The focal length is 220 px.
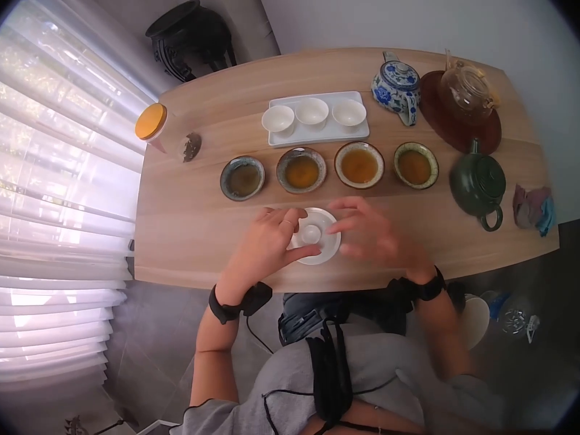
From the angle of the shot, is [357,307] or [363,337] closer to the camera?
[363,337]

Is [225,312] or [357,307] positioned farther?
[357,307]

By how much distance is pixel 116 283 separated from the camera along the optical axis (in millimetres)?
1295

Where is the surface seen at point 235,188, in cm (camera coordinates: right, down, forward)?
(-10.5, -5.6, 41.9)

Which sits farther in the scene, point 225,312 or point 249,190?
point 249,190

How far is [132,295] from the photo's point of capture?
1.31 meters

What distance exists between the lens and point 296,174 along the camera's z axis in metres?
0.41

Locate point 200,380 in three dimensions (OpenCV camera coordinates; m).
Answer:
(-0.133, 0.245, 0.248)

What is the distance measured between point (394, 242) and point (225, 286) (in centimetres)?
23.2

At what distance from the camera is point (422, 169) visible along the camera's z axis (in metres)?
0.35

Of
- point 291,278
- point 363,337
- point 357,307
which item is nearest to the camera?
point 363,337

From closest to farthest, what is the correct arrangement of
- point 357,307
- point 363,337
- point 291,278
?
point 363,337
point 291,278
point 357,307

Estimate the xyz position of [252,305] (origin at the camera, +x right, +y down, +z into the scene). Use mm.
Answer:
(-60, 143, 341)

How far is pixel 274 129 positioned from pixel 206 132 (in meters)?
0.21

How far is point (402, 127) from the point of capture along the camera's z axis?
39.2cm

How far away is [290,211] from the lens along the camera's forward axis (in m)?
0.29

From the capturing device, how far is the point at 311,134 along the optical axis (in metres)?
0.42

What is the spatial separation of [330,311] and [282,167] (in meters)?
0.31

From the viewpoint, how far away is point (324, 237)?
0.35m

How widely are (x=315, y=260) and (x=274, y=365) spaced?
0.18m

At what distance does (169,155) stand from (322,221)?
431 mm

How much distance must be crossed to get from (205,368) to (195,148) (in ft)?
1.50

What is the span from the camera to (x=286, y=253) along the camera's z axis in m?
0.29
